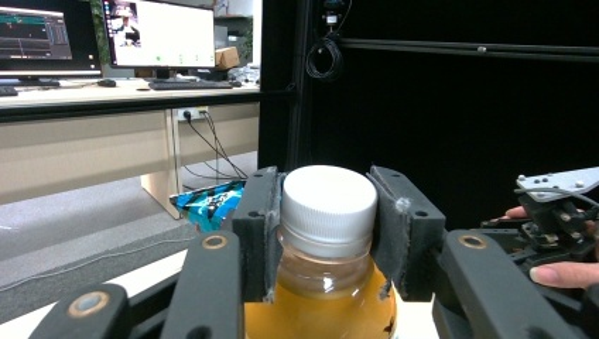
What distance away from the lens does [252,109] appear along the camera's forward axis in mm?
1907

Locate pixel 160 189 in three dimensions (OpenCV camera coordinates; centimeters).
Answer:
(-85.4, 12.4, 187.9)

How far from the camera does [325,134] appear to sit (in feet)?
4.945

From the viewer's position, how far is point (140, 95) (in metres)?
1.384

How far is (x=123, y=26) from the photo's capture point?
1579 mm

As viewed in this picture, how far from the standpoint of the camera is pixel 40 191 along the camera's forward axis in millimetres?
1315

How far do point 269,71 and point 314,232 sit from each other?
1.409 m

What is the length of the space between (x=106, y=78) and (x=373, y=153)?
145.6 cm

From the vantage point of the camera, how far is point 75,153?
1352 mm

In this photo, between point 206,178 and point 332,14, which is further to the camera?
point 206,178

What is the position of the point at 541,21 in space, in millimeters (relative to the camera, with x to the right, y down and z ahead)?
(710, -434, 891)

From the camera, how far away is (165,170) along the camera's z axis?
1672 millimetres

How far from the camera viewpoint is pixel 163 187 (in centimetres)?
184.3

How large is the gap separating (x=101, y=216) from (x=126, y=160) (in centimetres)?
52.1

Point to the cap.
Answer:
(328, 205)

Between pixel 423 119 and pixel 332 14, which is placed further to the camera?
pixel 332 14

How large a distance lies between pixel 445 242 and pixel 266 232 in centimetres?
4.1

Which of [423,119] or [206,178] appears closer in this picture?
[423,119]
